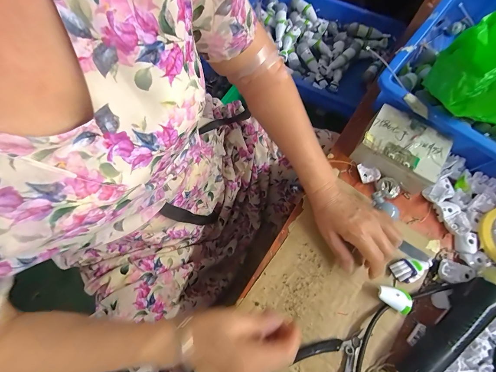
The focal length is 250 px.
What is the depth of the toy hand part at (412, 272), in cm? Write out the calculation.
Opposite edges: (388, 266), (428, 270)
True size ≈ 5.7 cm
Size in the image = √((428 − 388)² + (270 − 266)²) = 40 px
Distance = focal length × true size / size in the image = 250 × 5.7 / 40 = 35.6 cm
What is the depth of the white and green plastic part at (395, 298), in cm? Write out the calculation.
Opposite edges: (379, 287), (411, 307)
True size ≈ 5.3 cm
Size in the image = √((411 − 379)² + (307 − 287)²) = 38 px
Distance = focal length × true size / size in the image = 250 × 5.3 / 38 = 34.9 cm
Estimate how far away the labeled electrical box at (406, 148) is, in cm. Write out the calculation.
Opposite edges: (365, 129), (441, 172)
True size ≈ 14.3 cm
Size in the image = √((441 − 365)² + (172 − 129)²) = 87 px
Distance = focal length × true size / size in the image = 250 × 14.3 / 87 = 41.1 cm
